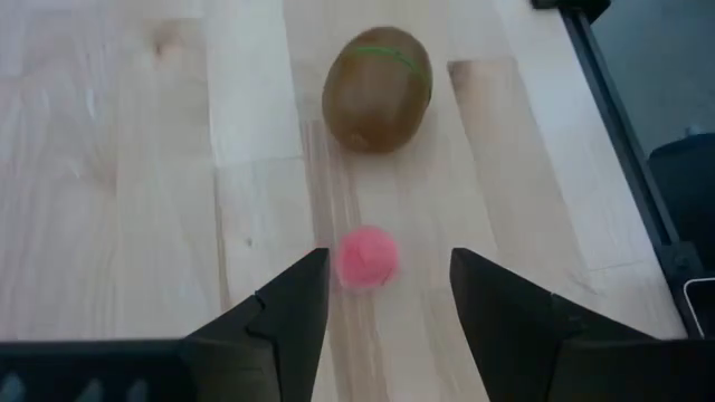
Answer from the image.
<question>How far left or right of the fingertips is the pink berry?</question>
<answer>7 mm to the left</answer>
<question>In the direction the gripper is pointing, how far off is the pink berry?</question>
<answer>around 41 mm</answer>
